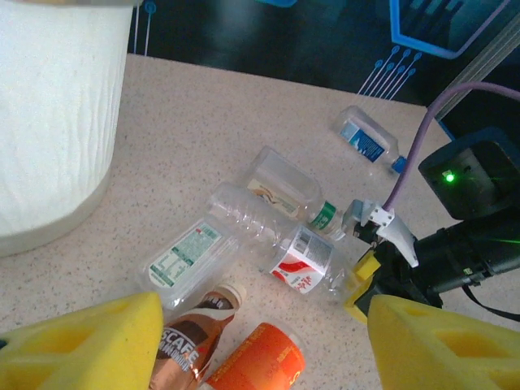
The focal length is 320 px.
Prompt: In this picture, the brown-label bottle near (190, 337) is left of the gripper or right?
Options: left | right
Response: left

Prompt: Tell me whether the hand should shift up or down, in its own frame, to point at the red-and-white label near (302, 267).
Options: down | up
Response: down

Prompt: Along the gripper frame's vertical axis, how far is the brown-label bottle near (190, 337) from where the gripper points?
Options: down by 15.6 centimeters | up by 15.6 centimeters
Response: down by 15.6 centimeters

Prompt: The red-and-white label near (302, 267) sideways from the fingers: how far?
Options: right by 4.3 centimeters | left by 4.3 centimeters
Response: right by 4.3 centimeters

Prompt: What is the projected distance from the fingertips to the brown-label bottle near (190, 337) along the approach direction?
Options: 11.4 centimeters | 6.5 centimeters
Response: 11.4 centimeters

